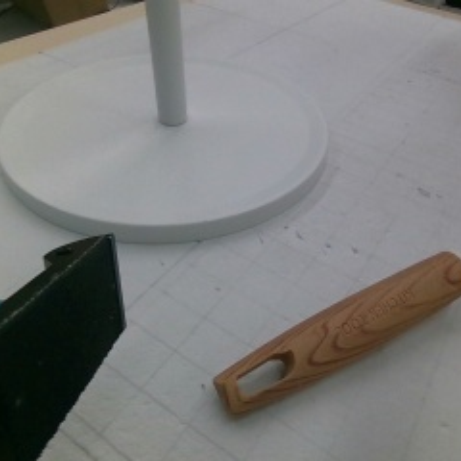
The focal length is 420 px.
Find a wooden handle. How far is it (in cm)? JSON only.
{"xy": [323, 344], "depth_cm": 16.2}
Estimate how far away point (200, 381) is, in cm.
16.4
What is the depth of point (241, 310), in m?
0.190
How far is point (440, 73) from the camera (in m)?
0.403
